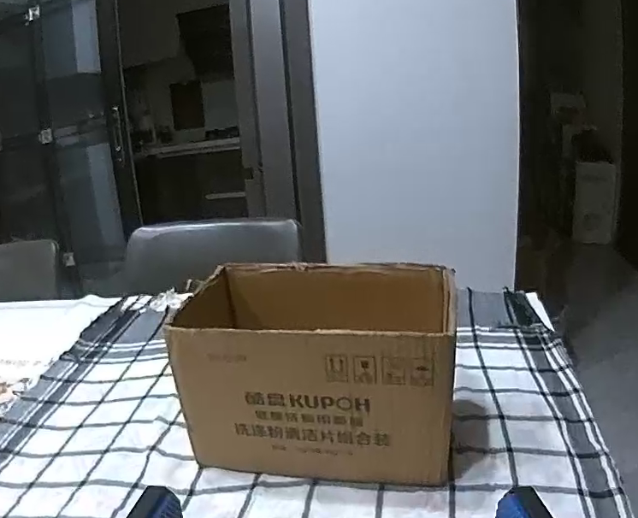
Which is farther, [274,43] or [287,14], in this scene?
[274,43]

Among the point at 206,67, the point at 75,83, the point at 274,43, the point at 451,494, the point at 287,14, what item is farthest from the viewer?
the point at 206,67

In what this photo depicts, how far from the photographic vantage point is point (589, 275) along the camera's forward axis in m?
2.83

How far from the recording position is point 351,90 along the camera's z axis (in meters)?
1.49

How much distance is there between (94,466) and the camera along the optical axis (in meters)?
0.47

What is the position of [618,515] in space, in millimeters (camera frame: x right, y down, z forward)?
(248, 201, 344)

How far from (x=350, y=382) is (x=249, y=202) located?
1.58 m

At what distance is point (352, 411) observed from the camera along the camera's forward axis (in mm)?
400

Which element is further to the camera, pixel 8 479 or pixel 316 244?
pixel 316 244

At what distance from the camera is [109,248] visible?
1.95 m

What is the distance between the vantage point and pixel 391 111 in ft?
4.89

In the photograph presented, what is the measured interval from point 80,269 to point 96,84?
2.451ft

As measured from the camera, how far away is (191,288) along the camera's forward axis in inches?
37.49

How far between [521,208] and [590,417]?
116.2 cm

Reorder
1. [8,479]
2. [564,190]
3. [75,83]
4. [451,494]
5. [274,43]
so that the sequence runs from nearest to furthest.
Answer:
[451,494]
[8,479]
[274,43]
[75,83]
[564,190]

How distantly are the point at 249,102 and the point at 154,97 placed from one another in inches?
98.90

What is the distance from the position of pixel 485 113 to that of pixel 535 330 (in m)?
0.94

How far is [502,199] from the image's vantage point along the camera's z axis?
1513mm

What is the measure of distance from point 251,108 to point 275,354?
155.6 cm

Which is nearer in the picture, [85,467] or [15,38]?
[85,467]

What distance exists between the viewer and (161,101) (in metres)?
3.96

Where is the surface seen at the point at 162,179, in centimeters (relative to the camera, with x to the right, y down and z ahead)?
(-115.5, -61.7, 377.4)

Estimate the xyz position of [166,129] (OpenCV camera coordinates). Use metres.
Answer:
(-1.211, -1.064, 4.028)
